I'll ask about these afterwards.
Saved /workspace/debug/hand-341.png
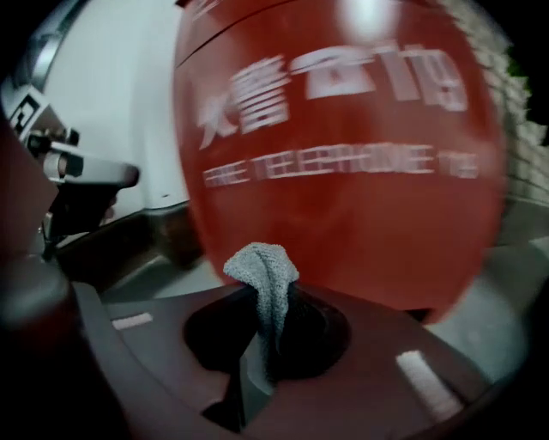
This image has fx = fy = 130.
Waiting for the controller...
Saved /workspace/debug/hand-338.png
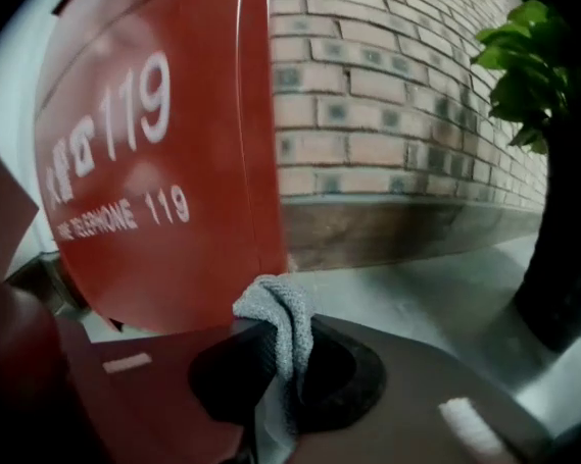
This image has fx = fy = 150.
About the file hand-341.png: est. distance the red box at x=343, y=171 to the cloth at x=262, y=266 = 8.7 cm
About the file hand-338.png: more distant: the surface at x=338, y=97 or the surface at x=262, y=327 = the surface at x=338, y=97
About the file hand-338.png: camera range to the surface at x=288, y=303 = 9.0 cm
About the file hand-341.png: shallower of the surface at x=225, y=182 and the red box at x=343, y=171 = the red box at x=343, y=171
